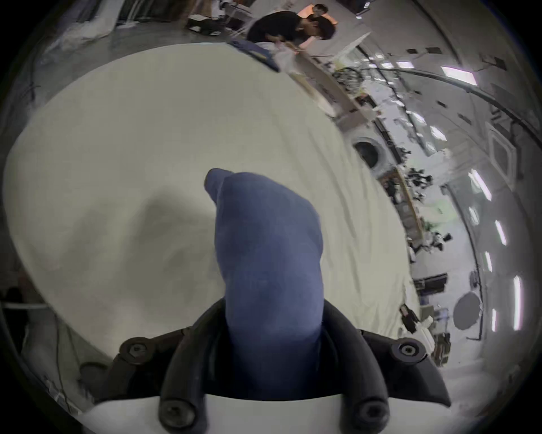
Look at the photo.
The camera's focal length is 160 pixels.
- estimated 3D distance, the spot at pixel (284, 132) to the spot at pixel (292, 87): 0.480 m.
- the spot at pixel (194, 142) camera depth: 0.229 m.
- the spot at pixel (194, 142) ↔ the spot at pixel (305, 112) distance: 0.544 m.
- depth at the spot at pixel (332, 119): 1.470 m.
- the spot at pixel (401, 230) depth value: 1.135 m.
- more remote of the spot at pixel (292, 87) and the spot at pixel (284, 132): The spot at pixel (292, 87).
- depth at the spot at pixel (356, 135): 1.266 m.
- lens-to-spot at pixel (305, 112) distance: 0.576 m.
